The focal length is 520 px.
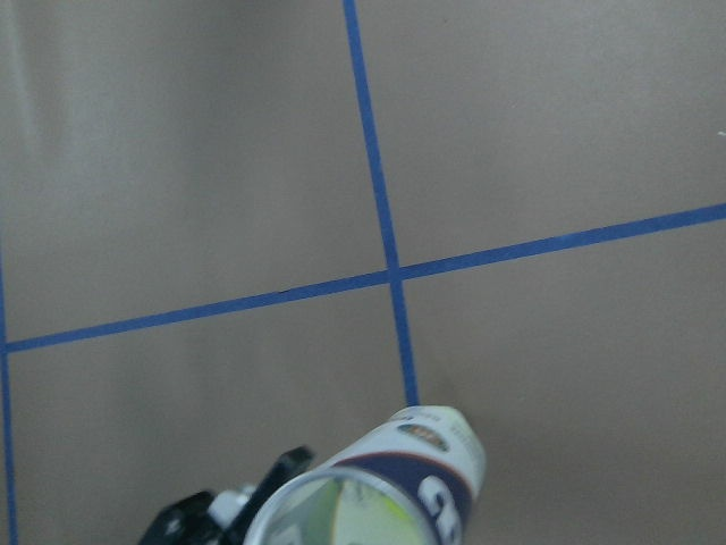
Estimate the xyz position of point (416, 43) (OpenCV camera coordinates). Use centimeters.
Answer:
(4.3, -18.0, 41.4)

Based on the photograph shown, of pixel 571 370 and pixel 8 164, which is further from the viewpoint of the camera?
pixel 8 164

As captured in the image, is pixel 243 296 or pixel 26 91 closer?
pixel 243 296

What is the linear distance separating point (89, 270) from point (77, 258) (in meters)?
0.02

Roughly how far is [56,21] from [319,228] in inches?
14.28

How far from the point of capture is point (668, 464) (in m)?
0.34

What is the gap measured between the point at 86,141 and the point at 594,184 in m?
0.45

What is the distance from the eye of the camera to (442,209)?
40.0 centimetres

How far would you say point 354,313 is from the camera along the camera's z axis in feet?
1.36

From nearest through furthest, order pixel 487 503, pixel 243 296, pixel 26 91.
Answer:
pixel 487 503 → pixel 243 296 → pixel 26 91

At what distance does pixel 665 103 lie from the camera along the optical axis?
14.17 inches

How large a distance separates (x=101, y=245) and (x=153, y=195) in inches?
2.82

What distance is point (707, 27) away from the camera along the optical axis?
1.166 feet

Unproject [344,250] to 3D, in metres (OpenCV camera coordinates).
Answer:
(-0.015, -0.016, 0.421)

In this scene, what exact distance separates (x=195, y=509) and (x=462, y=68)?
0.35 m

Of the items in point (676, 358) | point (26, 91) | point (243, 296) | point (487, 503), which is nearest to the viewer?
point (676, 358)

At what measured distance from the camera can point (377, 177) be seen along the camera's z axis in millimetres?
417

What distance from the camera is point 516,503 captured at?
37.0 centimetres

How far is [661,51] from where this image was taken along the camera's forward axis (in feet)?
1.19

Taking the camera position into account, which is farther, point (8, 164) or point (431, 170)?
point (8, 164)

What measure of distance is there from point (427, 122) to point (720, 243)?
220mm

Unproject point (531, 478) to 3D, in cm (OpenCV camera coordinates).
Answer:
(11.9, 14.7, 36.8)

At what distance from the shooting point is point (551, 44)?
1.262 feet
